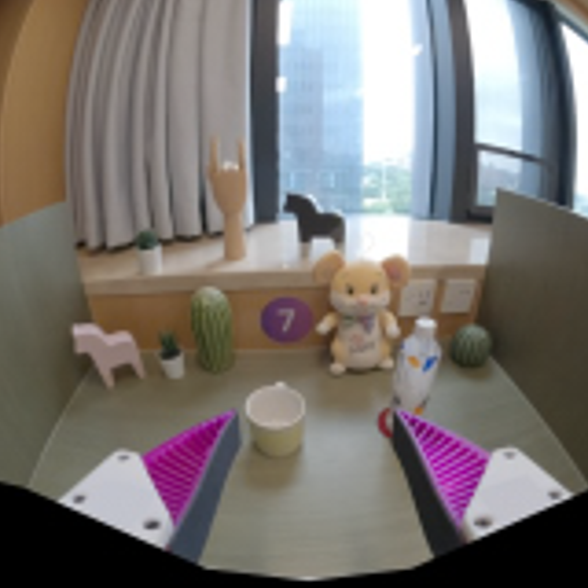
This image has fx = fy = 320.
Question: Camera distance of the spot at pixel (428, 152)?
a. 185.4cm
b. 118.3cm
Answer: b

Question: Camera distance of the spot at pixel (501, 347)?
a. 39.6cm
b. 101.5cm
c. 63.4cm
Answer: c

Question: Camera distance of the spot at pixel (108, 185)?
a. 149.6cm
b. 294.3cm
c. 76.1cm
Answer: c

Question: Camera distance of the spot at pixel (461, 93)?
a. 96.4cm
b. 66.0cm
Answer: a

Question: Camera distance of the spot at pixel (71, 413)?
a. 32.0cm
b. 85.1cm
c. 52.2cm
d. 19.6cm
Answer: c

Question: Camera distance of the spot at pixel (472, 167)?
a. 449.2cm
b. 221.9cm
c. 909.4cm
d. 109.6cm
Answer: d

